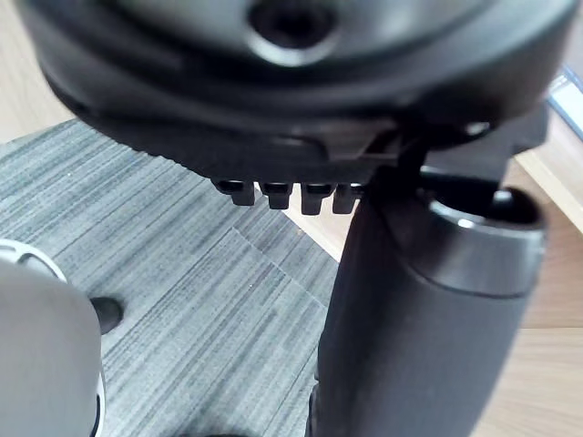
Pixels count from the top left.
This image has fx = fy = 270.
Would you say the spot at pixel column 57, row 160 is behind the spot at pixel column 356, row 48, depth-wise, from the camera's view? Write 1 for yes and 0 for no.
1
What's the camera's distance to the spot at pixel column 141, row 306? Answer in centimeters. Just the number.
50.6
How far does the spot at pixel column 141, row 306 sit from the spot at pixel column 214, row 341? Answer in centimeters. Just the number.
15.1
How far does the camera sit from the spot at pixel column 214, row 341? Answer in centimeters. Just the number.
53.6
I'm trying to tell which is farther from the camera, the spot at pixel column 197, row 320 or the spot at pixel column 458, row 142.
spot at pixel column 197, row 320
